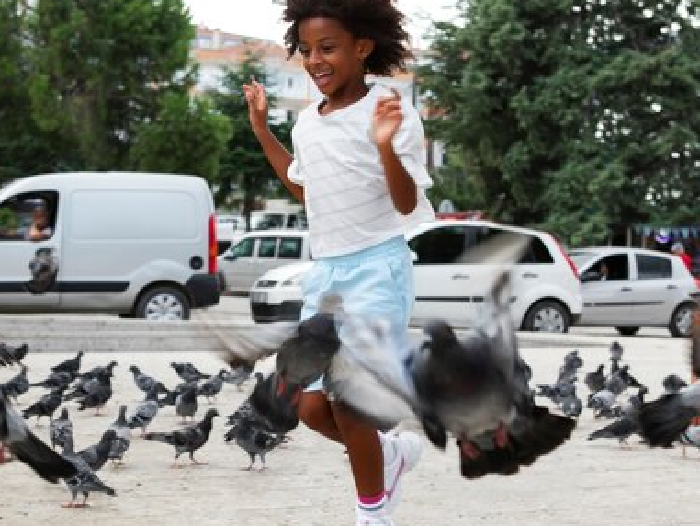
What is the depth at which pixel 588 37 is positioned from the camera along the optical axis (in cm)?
3852

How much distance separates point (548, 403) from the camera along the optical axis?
35.4 feet

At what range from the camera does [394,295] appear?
4712mm

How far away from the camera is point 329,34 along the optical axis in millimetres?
4778

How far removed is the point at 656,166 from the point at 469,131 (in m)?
5.58

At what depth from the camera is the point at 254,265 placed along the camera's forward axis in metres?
33.1

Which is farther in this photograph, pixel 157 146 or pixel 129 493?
pixel 157 146

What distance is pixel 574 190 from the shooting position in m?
37.3

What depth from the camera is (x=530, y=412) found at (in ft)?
12.2

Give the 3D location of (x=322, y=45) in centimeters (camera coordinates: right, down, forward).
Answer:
(-10, -77, 479)

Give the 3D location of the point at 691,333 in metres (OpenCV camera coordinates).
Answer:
(1.27, 0.26, 5.09)

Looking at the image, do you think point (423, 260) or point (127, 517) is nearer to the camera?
point (127, 517)

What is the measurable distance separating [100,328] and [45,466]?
1362 cm

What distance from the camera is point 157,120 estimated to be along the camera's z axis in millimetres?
40716

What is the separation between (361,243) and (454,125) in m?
35.9

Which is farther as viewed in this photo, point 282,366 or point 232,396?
point 232,396

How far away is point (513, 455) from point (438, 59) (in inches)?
1490

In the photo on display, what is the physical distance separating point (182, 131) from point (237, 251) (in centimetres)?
759

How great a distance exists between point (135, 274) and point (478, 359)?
15274mm

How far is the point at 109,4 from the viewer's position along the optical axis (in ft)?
129

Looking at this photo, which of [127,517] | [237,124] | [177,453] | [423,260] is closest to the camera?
[127,517]

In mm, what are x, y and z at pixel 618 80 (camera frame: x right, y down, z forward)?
(7278, -4967, 36945)

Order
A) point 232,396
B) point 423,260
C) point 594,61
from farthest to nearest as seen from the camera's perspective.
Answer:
point 594,61 > point 423,260 > point 232,396
